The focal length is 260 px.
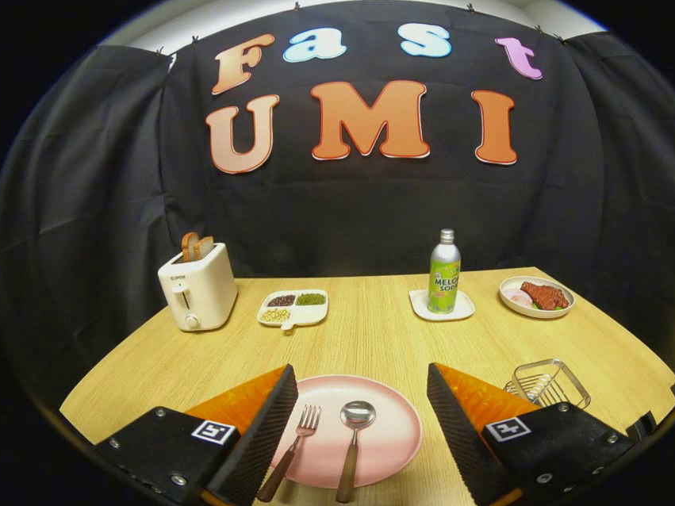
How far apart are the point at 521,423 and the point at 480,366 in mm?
341

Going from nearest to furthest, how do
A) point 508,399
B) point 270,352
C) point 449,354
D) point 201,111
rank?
point 508,399 → point 449,354 → point 270,352 → point 201,111

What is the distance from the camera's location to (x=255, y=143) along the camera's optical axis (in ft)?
2.41

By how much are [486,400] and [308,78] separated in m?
0.91

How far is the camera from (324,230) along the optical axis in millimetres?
800

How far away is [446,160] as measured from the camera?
0.67 meters

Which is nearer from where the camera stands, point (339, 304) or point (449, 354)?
point (449, 354)

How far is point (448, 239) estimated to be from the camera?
45.6 cm

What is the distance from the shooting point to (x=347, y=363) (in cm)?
37.8

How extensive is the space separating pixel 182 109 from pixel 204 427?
44.02 inches

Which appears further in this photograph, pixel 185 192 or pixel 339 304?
pixel 185 192

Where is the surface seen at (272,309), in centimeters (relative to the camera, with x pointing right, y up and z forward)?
(-14.4, -14.0, 54.6)

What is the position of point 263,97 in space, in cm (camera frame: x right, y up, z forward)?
(-25.3, 57.9, 67.2)

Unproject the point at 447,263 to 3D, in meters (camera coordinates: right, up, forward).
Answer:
(0.205, -0.022, 0.453)

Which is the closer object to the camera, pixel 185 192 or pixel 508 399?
pixel 508 399

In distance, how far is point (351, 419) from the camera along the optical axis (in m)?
0.26

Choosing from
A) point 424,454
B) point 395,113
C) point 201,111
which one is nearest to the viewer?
point 424,454

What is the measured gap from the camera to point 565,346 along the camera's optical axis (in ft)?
0.98

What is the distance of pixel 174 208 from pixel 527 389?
3.807 ft

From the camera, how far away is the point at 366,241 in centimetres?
79.0

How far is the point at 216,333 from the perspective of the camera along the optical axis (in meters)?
0.48

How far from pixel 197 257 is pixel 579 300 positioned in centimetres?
91.5

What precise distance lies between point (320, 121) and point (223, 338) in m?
0.70
